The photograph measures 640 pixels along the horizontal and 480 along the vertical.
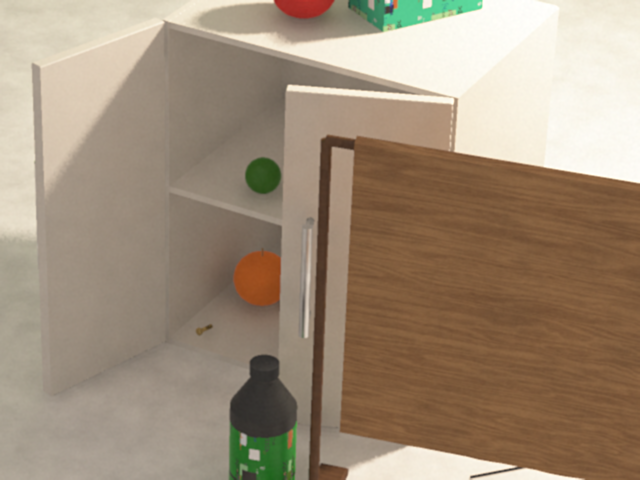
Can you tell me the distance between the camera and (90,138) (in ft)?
7.784

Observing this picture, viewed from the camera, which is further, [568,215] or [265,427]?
[265,427]

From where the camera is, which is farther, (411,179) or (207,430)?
(207,430)

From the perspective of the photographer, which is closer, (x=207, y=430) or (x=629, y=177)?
(x=207, y=430)

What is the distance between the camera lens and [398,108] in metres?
2.250

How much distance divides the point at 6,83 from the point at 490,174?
1.242 m

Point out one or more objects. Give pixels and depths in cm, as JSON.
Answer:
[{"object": "bottle", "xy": [263, 425], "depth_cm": 225.6}]

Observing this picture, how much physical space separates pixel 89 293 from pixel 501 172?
0.595m

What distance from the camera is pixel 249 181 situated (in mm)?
2458

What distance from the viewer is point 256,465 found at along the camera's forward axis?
7.482ft

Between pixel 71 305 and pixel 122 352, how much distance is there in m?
0.115

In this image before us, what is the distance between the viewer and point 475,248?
2096 mm

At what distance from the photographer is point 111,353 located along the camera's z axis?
2527 millimetres

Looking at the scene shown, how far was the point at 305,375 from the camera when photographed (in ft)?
7.943

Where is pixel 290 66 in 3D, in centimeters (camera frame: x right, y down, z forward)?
(-3.4, -20.2, 265.1)

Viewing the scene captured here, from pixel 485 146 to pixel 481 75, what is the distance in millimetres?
92

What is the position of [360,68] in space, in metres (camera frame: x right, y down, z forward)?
(0.041, -0.173, 2.303)

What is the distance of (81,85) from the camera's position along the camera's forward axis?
2333 mm
